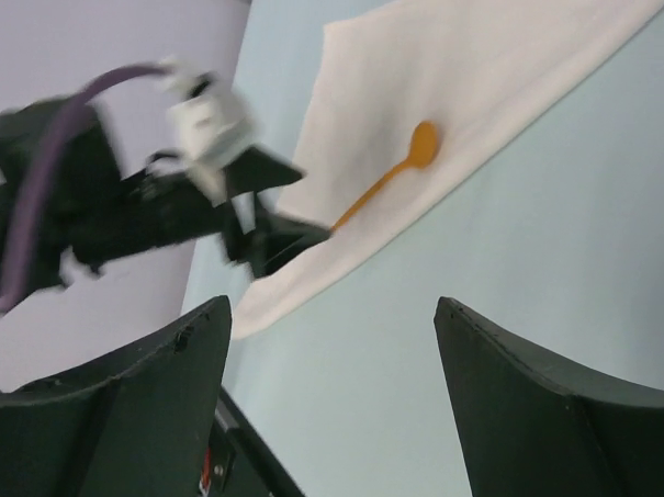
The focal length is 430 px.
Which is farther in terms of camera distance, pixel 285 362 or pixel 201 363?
pixel 285 362

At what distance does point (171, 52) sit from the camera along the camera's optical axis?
831 millimetres

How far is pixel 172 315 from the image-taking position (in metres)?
0.923

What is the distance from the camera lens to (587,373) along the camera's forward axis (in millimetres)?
82

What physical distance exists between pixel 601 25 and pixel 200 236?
31.8 cm

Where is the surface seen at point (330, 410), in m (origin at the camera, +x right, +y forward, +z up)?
(-0.001, 0.445, -0.170)

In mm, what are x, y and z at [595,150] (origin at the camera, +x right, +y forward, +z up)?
(167, 268, 62)

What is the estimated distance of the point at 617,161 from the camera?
25.7 cm

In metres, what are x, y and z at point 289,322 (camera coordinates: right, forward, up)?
(-0.054, 0.539, -0.092)

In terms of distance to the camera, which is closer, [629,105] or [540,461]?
[540,461]

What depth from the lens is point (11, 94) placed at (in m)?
0.714

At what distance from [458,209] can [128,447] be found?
315mm

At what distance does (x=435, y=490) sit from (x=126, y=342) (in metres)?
0.751

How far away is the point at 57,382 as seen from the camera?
0.077m

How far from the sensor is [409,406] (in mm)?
359

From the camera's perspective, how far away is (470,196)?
34.2 cm

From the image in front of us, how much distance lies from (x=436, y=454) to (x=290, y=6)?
678 millimetres

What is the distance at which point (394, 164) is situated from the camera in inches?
16.65

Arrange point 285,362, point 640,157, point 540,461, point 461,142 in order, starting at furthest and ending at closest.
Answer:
point 285,362 → point 461,142 → point 640,157 → point 540,461

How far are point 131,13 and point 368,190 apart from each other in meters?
0.641

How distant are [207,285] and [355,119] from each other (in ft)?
1.478

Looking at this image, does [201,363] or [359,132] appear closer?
[201,363]

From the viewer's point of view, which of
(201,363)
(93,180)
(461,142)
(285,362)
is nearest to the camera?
(201,363)
